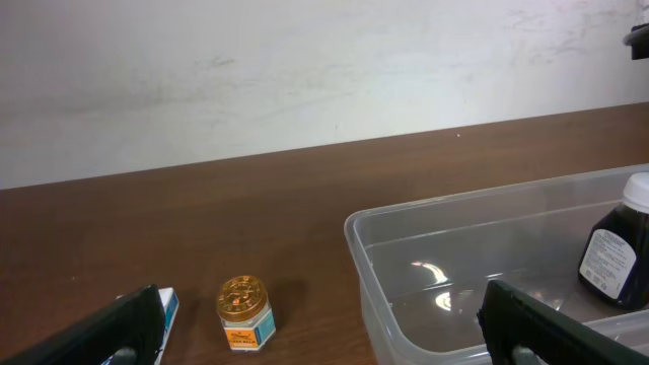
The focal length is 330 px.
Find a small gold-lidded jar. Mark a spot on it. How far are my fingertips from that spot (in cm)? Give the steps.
Where the fingertips would meet: pixel (322, 299), depth ~ 9.5 cm
Small gold-lidded jar: pixel (244, 309), depth ~ 24.6 cm
Ahead = object depth - fingertip depth = 24.6 - 9.5 = 15.1 cm
Right of the fingertips ~ -6.0 cm
Down from the fingertips ~ 6.1 cm
Straight-line distance = sqrt(ahead**2 + right**2 + down**2) = sqrt(15.1**2 + (-6.0)**2 + 6.1**2) = 17.4 cm
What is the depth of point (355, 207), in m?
0.444
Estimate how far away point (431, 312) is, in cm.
28.9
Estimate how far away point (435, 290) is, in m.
0.309
